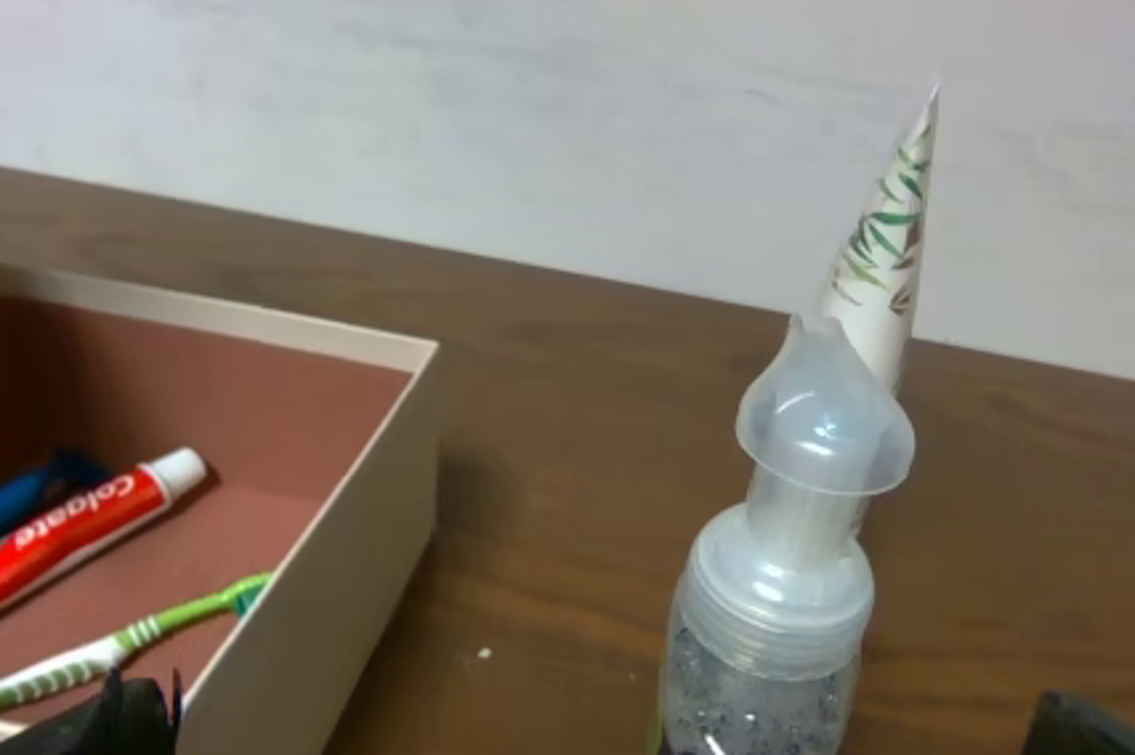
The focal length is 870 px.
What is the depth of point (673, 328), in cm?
56.7
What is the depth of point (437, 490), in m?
0.361
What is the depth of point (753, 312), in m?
0.601
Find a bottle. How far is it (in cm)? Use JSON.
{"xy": [774, 588], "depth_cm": 17.0}
